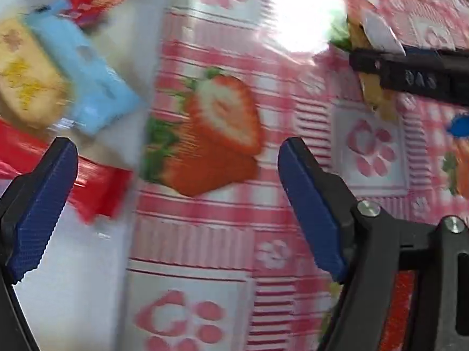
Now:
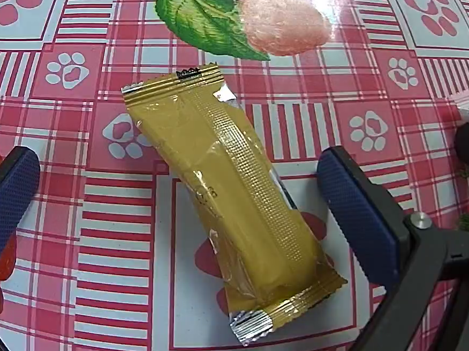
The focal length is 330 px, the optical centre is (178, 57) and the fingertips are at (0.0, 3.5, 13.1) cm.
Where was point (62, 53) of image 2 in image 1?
[269, 34]
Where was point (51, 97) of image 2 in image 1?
[272, 57]
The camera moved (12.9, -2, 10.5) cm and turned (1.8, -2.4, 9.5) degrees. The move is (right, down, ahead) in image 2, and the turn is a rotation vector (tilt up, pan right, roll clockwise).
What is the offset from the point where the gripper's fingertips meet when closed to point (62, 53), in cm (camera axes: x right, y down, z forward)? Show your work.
In image 1: (269, 34)
Lens distortion: small
Without the rotation = (269, 34) rotated by (-1.8, 2.4, -9.5) degrees = (279, 28)
Shift in x = 279 - 62 = 217 px
Pixels from centre = 279 - 178 = 101 px
Depth = (focal length * move right - pixels from centre * move ahead) / shift = (330 * 12.9 - 101 * 10.5) / 217 = (4257 - 1060.5) / 217 = 3196.5 / 217 = 14.7 cm
Right of the camera: about -5.4 cm
Down from the camera: about -0.2 cm
Offset = (right, down, depth) - fingertips = (-5.4, -0.2, 14.7) - (0.0, 3.5, 13.1) = (-5.4, -3.7, 1.6) cm
Between the fingers? no
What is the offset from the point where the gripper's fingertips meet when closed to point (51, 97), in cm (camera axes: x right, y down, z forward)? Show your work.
In image 1: (272, 57)
Lens distortion: small
Without the rotation = (272, 57) rotated by (-1.8, 2.4, -9.5) degrees = (287, 51)
Shift in x = 287 - 51 = 236 px
Pixels from centre = 287 - 178 = 109 px
Depth = (focal length * move right - pixels from centre * move ahead) / shift = (330 * 12.9 - 109 * 10.5) / 236 = (4257 - 1144.5) / 236 = 3112.5 / 236 = 13.2 cm
Right of the camera: about -5.4 cm
Down from the camera: about 1.7 cm
Offset = (right, down, depth) - fingertips = (-5.4, 1.7, 13.2) - (0.0, 3.5, 13.1) = (-5.4, -1.8, 0.1) cm
Between the fingers? no
